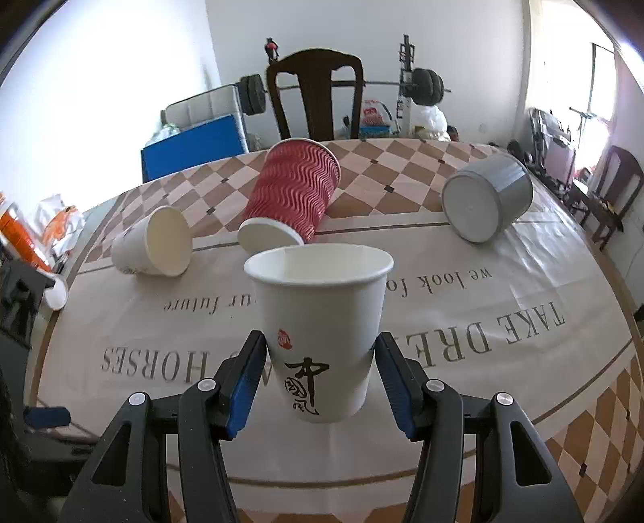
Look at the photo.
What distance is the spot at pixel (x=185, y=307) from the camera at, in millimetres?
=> About 213 mm
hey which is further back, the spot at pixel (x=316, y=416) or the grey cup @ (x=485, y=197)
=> The grey cup @ (x=485, y=197)
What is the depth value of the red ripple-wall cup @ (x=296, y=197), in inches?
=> About 8.1 in
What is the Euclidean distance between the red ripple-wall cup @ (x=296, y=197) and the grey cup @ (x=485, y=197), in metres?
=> About 0.177 m
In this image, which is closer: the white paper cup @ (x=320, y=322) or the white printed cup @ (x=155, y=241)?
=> The white paper cup
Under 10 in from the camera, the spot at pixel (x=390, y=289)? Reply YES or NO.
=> YES
